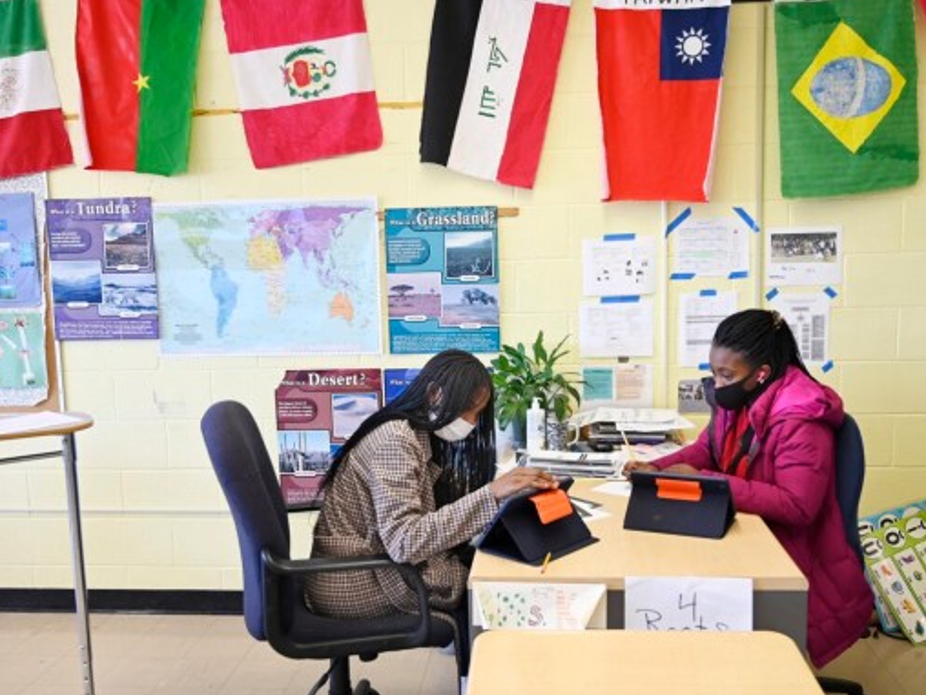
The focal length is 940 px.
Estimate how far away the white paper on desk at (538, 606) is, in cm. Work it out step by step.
Edge pixels: (471, 606), (605, 606)
Actual size ≈ 27.5 cm
Apparent size = 605 − 471 = 134 px
Distance from the camera = focal length × actual size ÷ apparent size = 940 × 27.5 ÷ 134 = 192.9 cm
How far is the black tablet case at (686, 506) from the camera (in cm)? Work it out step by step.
Edge pixels: (628, 502), (736, 512)
Actual size ≈ 25.8 cm
Apparent size = √((736 − 628)² + (512 − 502)²) = 108 px
Distance from the camera = focal length × actual size ÷ apparent size = 940 × 25.8 ÷ 108 = 224.6 cm
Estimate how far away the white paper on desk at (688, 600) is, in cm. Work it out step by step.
Edge pixels: (624, 604), (753, 604)
Actual size ≈ 26.3 cm
Apparent size = 753 − 624 = 129 px
Distance from the camera = focal length × actual size ÷ apparent size = 940 × 26.3 ÷ 129 = 191.6 cm
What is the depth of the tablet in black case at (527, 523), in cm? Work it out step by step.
Edge pixels: (476, 549), (578, 511)
Actual size ≈ 24.2 cm
Apparent size = √((578 − 476)² + (549 − 511)²) = 109 px
Distance from the camera = focal length × actual size ÷ apparent size = 940 × 24.2 ÷ 109 = 208.7 cm
